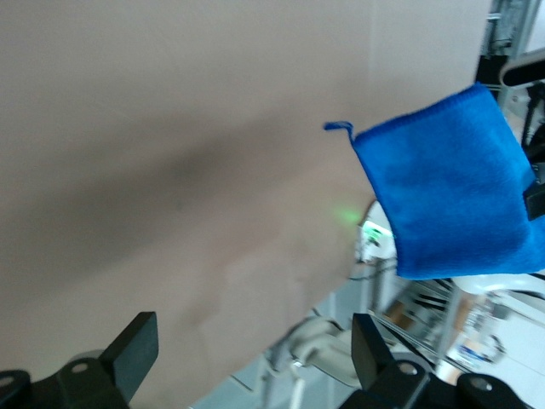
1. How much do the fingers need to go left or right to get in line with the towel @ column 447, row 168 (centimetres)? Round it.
Best guess: 15 centimetres to the right.
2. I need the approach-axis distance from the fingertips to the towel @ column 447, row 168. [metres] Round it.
Estimated 0.12 metres.
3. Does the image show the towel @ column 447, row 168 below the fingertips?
No.
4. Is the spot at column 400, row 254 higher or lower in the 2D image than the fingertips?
In the 2D image, the spot at column 400, row 254 appears higher than the fingertips.
